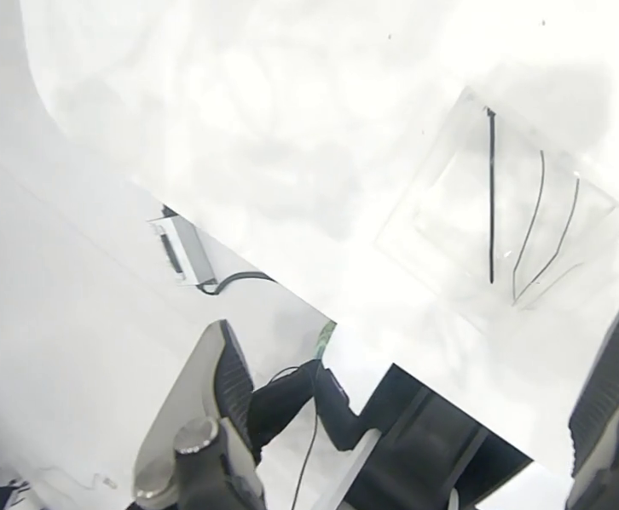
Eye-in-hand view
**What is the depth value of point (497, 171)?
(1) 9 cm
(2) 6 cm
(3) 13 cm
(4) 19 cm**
(4)

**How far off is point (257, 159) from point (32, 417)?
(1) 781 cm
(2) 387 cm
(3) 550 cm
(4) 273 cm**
(2)

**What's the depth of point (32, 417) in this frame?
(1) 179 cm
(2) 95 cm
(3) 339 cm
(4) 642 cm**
(3)

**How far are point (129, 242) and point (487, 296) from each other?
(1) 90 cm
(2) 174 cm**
(2)

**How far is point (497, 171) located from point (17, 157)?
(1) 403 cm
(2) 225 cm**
(2)

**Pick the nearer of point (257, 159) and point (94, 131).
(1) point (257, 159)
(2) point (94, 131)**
(1)

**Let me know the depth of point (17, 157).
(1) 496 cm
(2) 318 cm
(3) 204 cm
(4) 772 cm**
(3)

